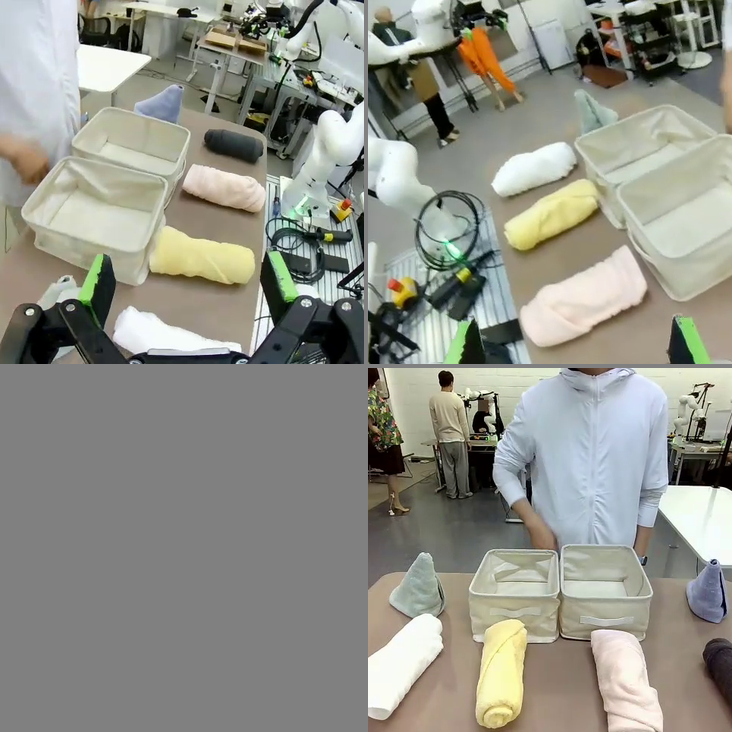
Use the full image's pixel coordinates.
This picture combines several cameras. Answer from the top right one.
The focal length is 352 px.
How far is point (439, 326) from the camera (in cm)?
93.4
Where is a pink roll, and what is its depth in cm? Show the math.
Location: (584, 298)
Endpoints: (524, 330), (640, 270)
Span in the image = √((640 - 524)² + (330 - 270)²) = 131 px
Real span ≈ 23.6 cm
Depth = focal length × real span / span in the image = 352 × 23.6 / 131 = 63.4 cm
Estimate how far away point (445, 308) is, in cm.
97.0
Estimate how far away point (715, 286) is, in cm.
60.6
